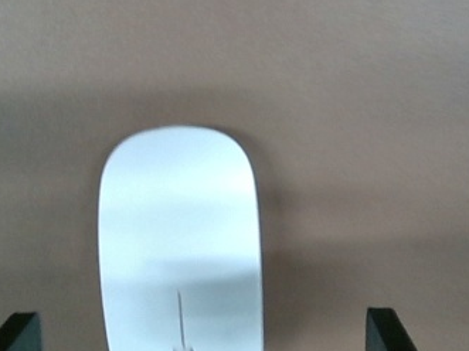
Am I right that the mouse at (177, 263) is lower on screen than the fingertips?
No.

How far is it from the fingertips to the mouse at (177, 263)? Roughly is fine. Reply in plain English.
I estimate 38mm.

